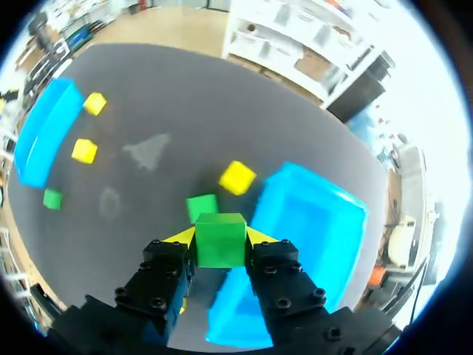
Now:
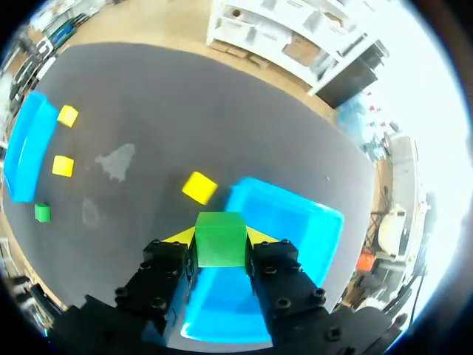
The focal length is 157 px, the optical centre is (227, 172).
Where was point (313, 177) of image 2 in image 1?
[336, 176]
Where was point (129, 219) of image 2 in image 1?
[155, 210]
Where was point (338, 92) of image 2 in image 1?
[348, 106]
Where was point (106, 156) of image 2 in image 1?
[134, 144]
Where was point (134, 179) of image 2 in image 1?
[164, 168]
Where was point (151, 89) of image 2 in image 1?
[184, 87]
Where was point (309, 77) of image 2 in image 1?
[320, 92]
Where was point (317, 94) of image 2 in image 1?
[328, 109]
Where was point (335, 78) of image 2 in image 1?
[345, 91]
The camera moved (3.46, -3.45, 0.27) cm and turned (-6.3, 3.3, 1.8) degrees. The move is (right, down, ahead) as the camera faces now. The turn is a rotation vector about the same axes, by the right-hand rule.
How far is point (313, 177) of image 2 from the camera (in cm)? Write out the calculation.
Same point in image 1: (336, 176)
Lens distortion: too large to triangulate
Depth by eye ≈ 24.8 cm
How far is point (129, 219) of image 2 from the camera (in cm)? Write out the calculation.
Same point in image 1: (155, 210)
Lens distortion: too large to triangulate
Depth by eye ≈ 18.6 cm
